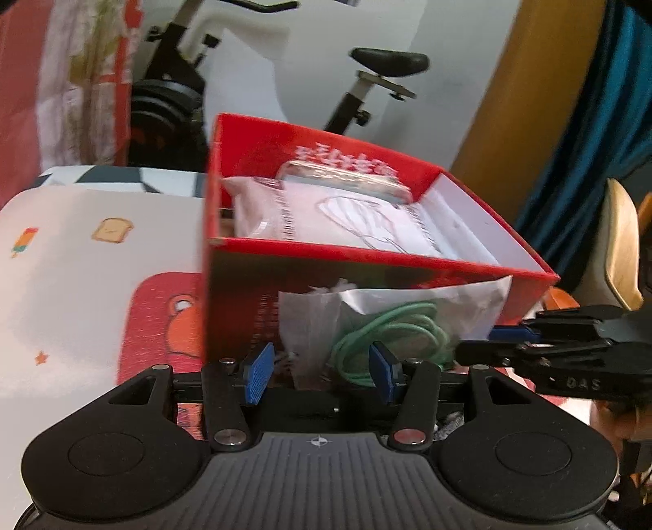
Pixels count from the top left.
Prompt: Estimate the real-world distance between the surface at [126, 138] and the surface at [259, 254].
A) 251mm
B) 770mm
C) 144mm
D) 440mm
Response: B)

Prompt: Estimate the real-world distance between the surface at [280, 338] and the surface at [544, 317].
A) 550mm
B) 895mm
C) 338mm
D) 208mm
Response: D)

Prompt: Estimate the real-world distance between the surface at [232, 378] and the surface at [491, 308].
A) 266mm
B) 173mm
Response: B)

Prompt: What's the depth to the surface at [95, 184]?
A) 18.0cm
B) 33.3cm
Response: B)

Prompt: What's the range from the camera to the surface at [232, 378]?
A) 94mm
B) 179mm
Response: A)

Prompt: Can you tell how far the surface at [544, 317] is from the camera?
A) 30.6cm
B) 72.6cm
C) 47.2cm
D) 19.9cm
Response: D)

